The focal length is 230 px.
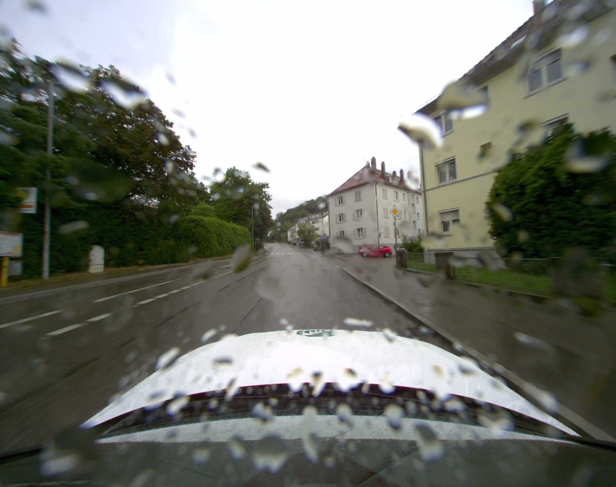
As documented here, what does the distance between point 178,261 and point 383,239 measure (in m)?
24.8

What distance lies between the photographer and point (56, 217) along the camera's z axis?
9.61 metres

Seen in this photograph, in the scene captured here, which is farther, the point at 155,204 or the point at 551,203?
the point at 155,204

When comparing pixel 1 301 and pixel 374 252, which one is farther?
pixel 374 252

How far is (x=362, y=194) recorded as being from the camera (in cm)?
3330

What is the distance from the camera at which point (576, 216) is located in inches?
231

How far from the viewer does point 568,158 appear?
588 centimetres

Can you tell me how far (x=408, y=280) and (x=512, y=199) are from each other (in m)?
3.83

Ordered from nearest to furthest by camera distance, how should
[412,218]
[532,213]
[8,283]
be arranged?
1. [532,213]
2. [8,283]
3. [412,218]

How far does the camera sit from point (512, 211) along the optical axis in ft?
22.9

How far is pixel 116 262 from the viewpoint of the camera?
1259 cm

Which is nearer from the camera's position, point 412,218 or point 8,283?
point 8,283

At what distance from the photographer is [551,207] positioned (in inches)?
245

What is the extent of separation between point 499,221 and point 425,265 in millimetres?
3873

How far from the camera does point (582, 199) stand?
5.83m

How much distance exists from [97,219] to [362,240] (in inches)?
1115

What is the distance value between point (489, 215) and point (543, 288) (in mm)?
4031

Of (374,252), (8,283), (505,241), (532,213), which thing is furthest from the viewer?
(374,252)

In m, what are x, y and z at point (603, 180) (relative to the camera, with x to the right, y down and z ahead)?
(7.12, -1.50, 5.64)

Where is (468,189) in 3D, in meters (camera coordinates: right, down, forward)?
(8.05, -2.68, 11.90)

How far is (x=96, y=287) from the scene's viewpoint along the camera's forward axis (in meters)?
8.96

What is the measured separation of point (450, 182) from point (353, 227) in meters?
22.0

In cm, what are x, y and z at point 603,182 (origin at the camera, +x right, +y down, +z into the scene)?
(714, -144, 565)
